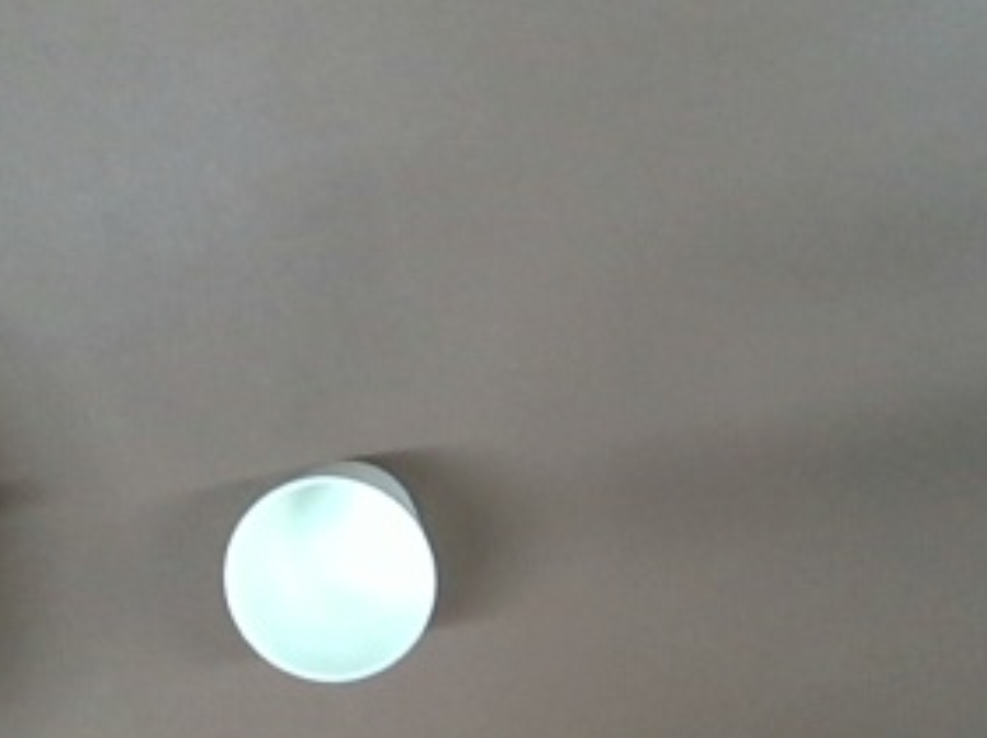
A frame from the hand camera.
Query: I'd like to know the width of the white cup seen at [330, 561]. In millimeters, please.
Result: 77 mm
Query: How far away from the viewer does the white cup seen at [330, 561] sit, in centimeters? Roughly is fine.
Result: 50 cm
